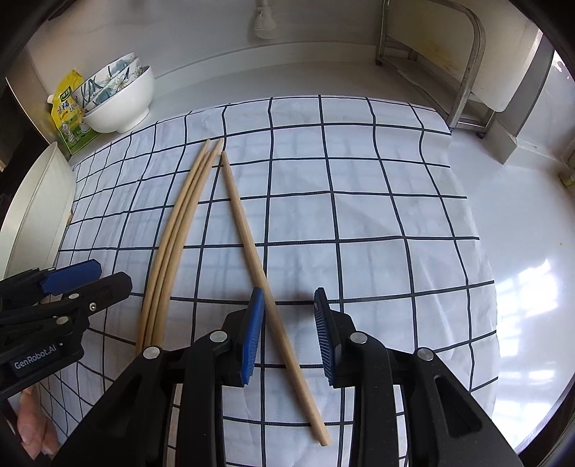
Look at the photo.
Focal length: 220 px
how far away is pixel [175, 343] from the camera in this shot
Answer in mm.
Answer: The camera is 123 millimeters from pixel [175, 343].
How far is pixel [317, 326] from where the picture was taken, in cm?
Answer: Roughly 10.7 centimeters.
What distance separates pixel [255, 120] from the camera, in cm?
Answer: Around 18.5 centimeters.
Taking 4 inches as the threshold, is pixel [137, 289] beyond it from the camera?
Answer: Yes.
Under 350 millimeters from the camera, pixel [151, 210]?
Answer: Yes.
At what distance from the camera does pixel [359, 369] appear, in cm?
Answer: That's 6.2 centimeters.
